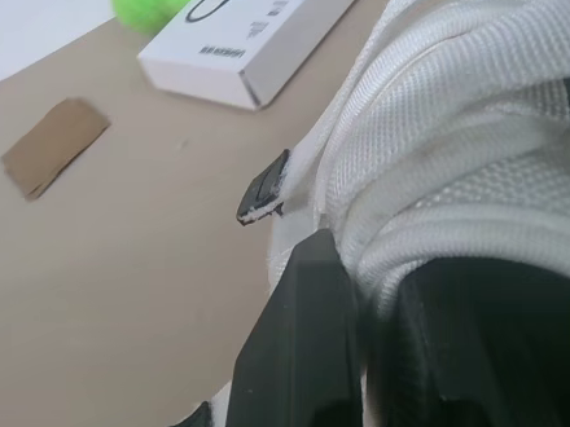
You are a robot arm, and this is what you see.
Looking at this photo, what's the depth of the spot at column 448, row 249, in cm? 6.2 centimeters
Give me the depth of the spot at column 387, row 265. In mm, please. 67 millimeters
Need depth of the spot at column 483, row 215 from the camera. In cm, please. 6.1 centimeters
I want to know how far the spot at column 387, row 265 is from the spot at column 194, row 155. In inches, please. 8.2 inches
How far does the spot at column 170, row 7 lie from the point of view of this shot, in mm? 367 millimeters
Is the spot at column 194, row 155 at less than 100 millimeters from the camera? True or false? false
